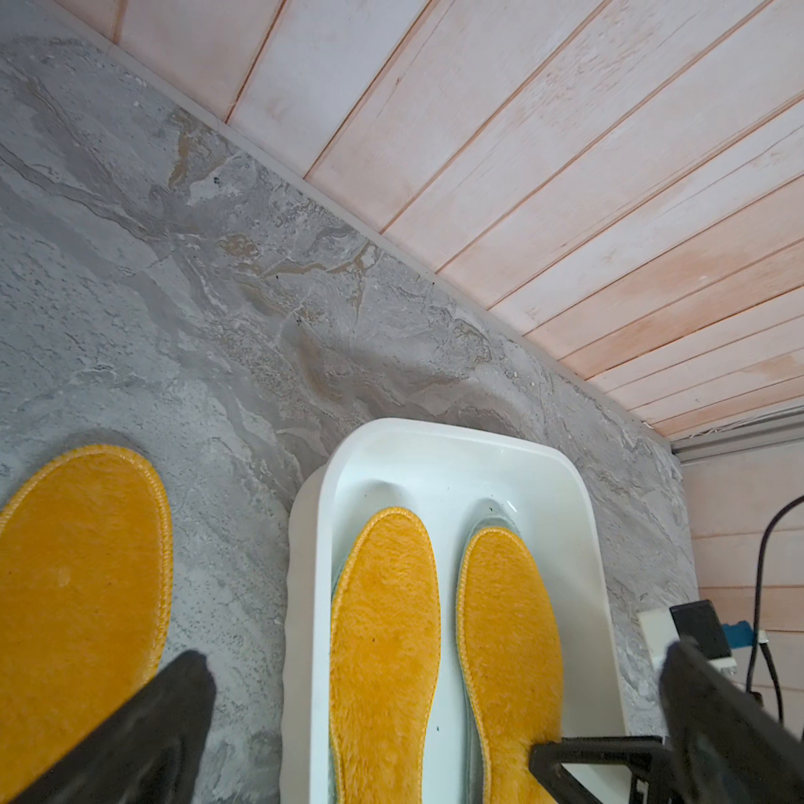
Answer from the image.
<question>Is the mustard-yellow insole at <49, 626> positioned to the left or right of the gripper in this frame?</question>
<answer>Left.</answer>
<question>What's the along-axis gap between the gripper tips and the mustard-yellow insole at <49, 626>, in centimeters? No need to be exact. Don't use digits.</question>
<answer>Seven centimetres.</answer>
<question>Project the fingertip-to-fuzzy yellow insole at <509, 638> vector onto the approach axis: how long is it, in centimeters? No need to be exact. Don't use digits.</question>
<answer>Fifteen centimetres.</answer>
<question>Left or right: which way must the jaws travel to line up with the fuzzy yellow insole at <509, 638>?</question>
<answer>Right.</answer>
